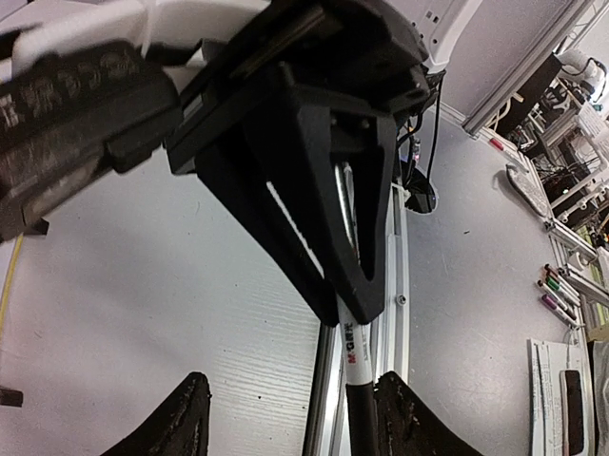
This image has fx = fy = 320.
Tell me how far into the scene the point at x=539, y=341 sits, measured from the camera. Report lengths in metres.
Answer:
From the lens, the point at x=539, y=341 is about 0.393m away.
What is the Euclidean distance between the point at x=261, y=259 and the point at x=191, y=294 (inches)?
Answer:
The point at x=261, y=259 and the point at x=191, y=294 are 3.1in apart.
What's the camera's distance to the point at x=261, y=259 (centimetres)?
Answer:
The depth of the point at x=261, y=259 is 32.4cm.
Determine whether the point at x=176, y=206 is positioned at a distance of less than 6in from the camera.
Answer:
no
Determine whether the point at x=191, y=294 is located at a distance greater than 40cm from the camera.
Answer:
no
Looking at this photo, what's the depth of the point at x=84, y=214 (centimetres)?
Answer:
The camera is separated from the point at x=84, y=214 by 27.6cm.
